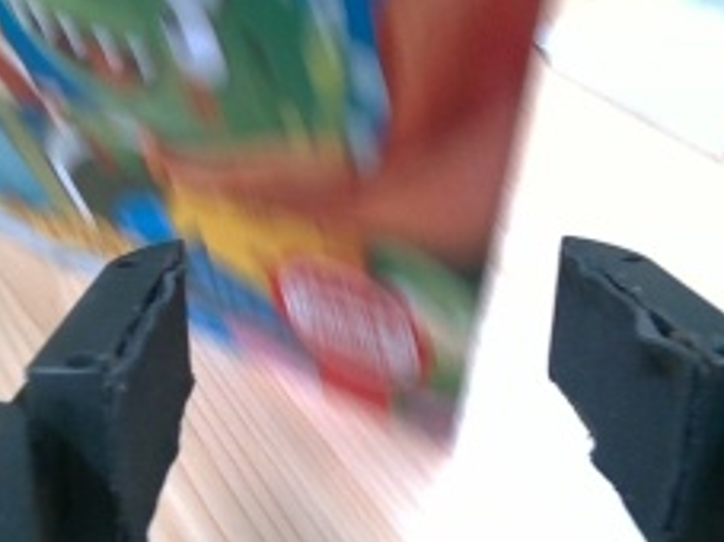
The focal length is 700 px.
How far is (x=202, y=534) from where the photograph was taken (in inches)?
5.66

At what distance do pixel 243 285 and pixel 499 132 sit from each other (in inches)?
3.01

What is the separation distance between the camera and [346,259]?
12.5 centimetres

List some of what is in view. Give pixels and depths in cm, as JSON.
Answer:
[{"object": "colourful cover", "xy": [247, 65], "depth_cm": 10.3}]

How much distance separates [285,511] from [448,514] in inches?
1.35

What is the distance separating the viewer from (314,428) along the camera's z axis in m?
0.161

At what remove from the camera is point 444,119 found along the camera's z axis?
0.306 feet

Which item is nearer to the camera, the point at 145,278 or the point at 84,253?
the point at 145,278

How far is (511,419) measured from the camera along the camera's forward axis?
0.165 m

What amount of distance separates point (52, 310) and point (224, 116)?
0.096 m

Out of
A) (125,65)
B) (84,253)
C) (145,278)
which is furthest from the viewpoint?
(84,253)

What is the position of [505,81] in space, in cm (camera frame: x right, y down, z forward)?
(1.7, -2.3, 8.5)

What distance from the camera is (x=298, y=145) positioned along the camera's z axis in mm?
110

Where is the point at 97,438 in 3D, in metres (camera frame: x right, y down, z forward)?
(-0.025, 0.016, 0.065)

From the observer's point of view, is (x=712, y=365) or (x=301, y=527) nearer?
(x=712, y=365)

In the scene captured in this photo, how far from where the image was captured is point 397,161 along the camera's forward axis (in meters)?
0.102

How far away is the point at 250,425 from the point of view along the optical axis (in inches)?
6.33

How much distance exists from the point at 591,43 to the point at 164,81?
0.213m
